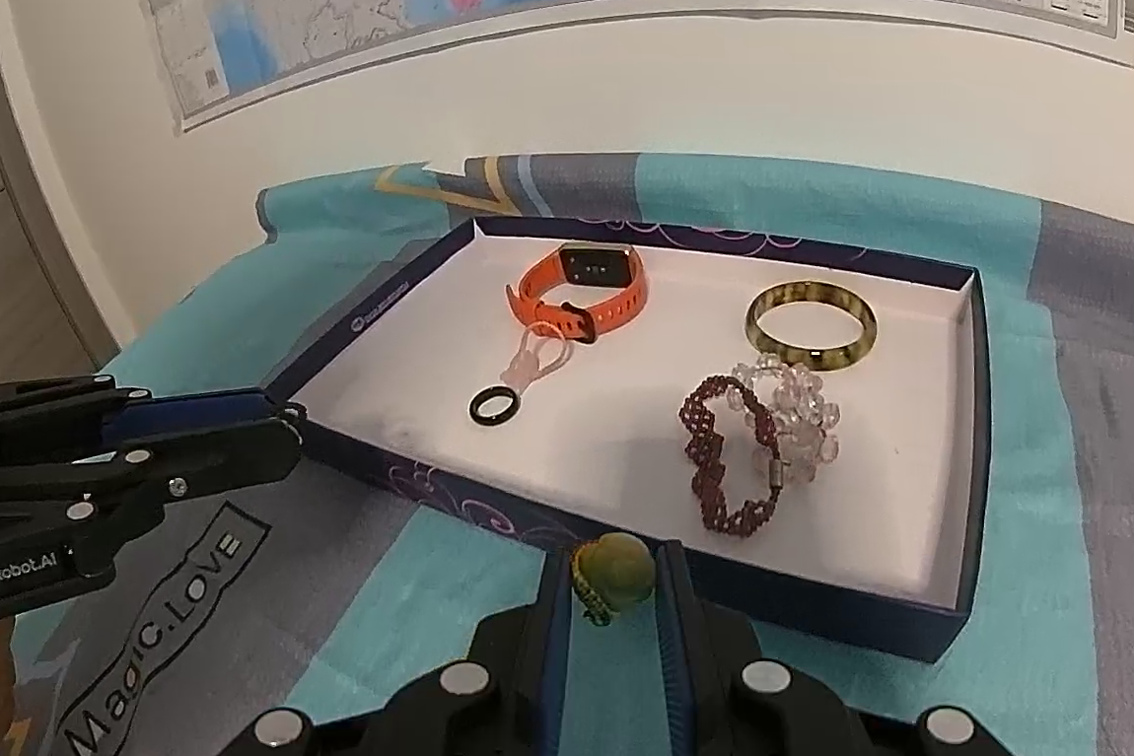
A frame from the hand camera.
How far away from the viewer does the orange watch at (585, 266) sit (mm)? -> 323
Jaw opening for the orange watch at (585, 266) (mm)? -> 69
